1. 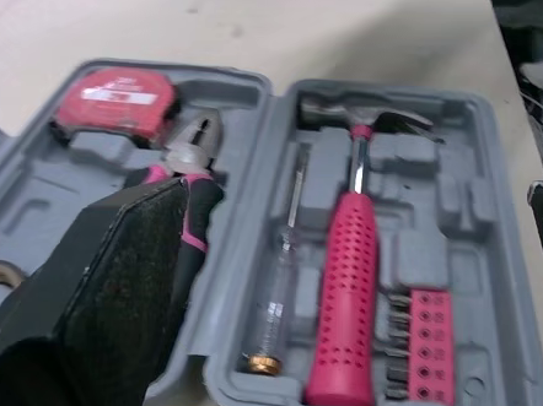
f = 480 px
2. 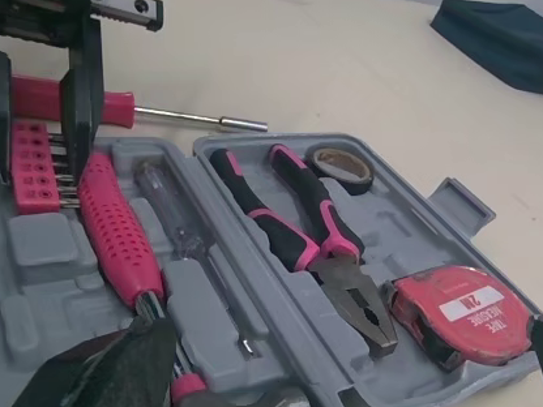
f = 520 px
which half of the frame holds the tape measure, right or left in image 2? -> right
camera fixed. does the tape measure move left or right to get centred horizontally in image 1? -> right
